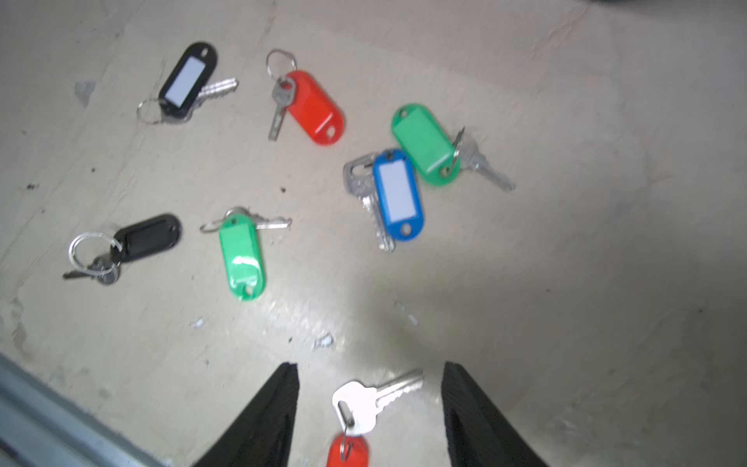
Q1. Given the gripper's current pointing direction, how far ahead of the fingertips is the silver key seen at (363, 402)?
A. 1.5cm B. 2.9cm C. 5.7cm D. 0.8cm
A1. B.

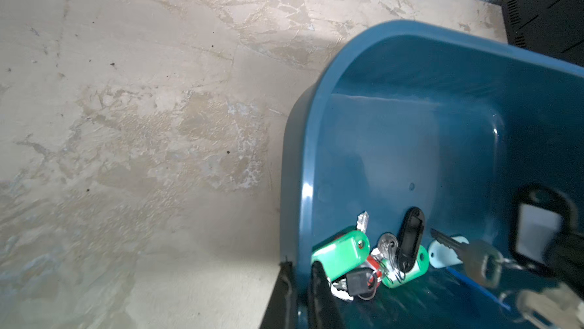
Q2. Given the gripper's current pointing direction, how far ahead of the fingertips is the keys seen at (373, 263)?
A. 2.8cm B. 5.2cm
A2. B.

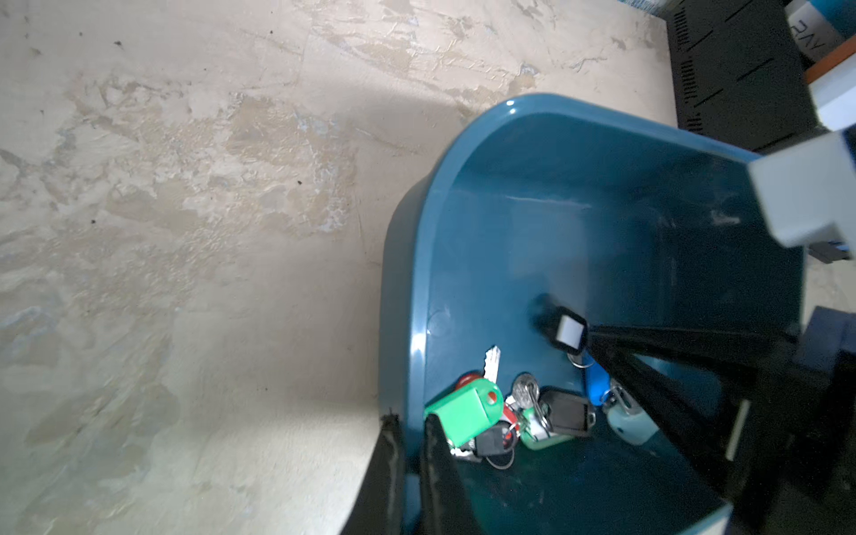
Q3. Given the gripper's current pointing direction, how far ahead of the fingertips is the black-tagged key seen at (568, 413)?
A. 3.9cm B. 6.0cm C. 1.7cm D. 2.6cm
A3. B.

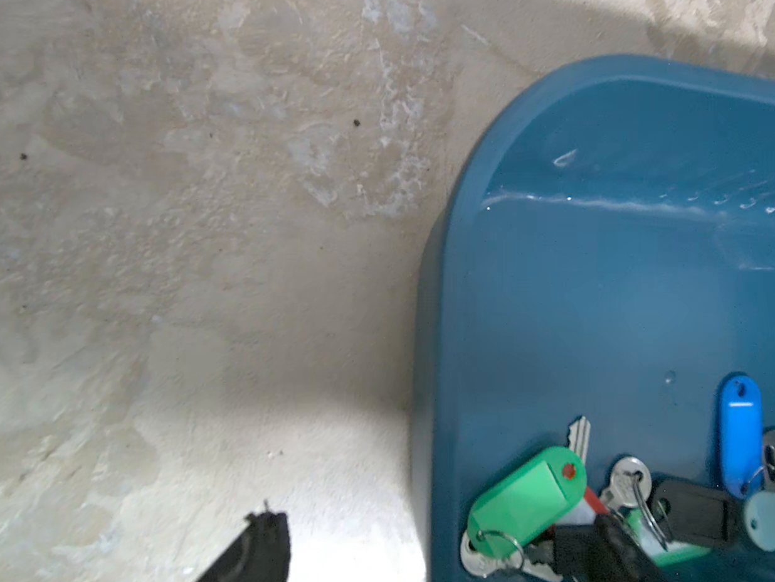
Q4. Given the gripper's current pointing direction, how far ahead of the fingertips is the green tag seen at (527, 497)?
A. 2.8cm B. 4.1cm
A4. B.

